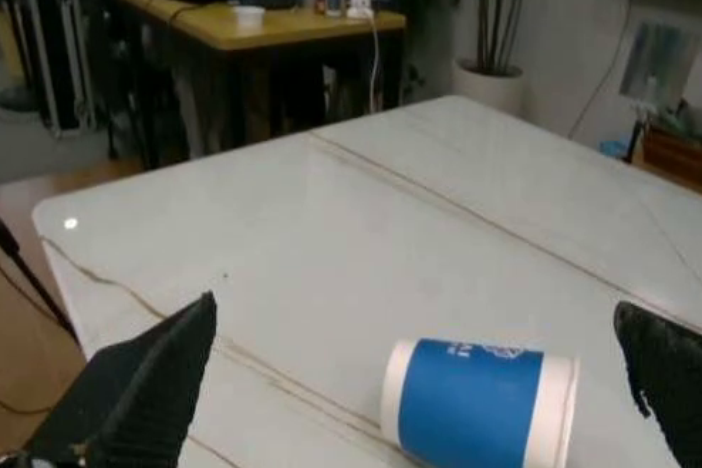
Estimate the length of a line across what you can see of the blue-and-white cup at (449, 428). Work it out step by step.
Physical span ~ 11.6 cm
Opposite edges: (382, 418), (567, 446)
Apparent span = sqrt((567 - 382)**2 + (446 - 418)**2) = 187 px
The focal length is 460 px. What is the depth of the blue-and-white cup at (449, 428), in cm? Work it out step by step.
Depth = focal length * physical span / apparent span = 460 * 11.6 / 187 = 28.5 cm
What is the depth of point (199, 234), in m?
0.540
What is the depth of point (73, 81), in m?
2.816
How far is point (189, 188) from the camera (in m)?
0.620
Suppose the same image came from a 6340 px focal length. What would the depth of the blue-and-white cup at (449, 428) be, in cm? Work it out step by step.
Depth = focal length * physical span / apparent span = 6340 * 11.6 / 187 = 393.3 cm
